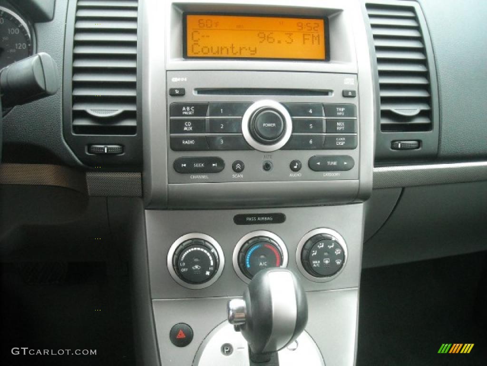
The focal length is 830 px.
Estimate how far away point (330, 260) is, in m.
0.799
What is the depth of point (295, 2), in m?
0.761
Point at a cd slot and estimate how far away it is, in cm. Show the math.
Location: (262, 92)
Edges: (194, 90), (332, 93)
Size in the image = √((332 - 194)² + (93 - 90)²) = 138 px
Actual size ≈ 12.5 cm
Distance from the camera = focal length · actual size / size in the image = 830 · 12.5 / 138 = 75.2 cm
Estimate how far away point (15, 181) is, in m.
0.837
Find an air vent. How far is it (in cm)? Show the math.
Location: (402, 67)
Edges: (392, 4), (410, 131)
Size in the image = √((410 - 392)² + (131 - 4)²) = 128 px
Actual size ≈ 13.4 cm
Distance from the camera = focal length · actual size / size in the image = 830 · 13.4 / 128 = 86.9 cm
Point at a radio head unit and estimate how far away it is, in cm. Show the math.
Location: (262, 127)
Edges: (167, 127), (359, 127)
Size in the image = 359 - 167 = 192 px
Actual size ≈ 17.3 cm
Distance from the camera = focal length · actual size / size in the image = 830 · 17.3 / 192 = 74.8 cm
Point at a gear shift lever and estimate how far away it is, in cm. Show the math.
Location: (270, 312)
Edges: (251, 360), (286, 269)
Size in the image = √((286 - 251)² + (360 - 269)²) = 97 px
Actual size ≈ 7.9 cm
Distance from the camera = focal length · actual size / size in the image = 830 · 7.9 / 97 = 67.6 cm
